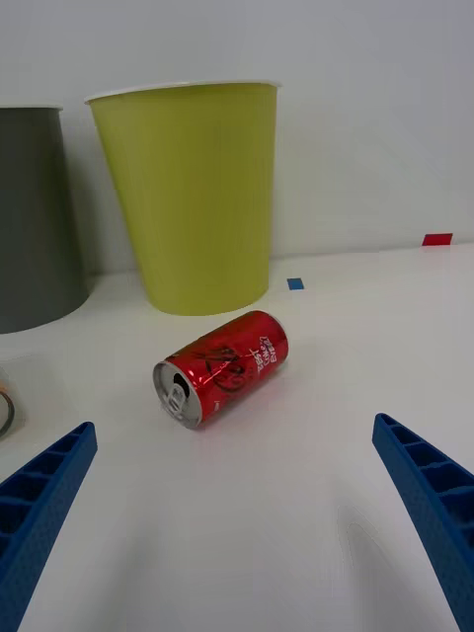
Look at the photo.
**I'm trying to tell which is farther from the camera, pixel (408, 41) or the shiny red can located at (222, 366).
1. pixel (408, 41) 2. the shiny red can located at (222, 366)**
1

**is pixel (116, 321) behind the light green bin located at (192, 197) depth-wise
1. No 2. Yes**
2

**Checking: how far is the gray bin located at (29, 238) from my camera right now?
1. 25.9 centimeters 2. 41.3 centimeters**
2

